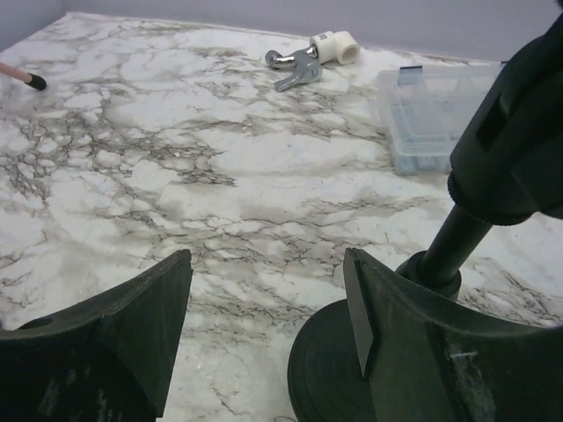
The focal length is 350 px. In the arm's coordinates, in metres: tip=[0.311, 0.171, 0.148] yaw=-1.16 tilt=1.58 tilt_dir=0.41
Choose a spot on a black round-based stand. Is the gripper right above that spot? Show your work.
Black round-based stand: at (329, 390)
Going straight down, the gripper lands at: (288, 356)
Gap right in the picture ≈ 0.026 m
Gap up in the picture ≈ -0.025 m
Picture right, in the arm's axes = (cos(yaw), sin(yaw)) = (cos(-1.16), sin(-1.16)) = (0.399, -0.917)
Picture up, in the arm's axes = (-sin(yaw), cos(yaw)) = (0.917, 0.399)
Move = gap right × picture right + gap up × picture up = 0.026 × (0.399, -0.917) + (-0.025) × (0.917, 0.399) = (-0.013, -0.034) m
New position = tip + move = (0.311, 0.171) + (-0.013, -0.034) = (0.298, 0.137) m
Length of the move = √((-0.013)² + (-0.034)²) = 0.036 m
Lined up (within 0.02 m)? 0.036 ≥ 0.02, so no
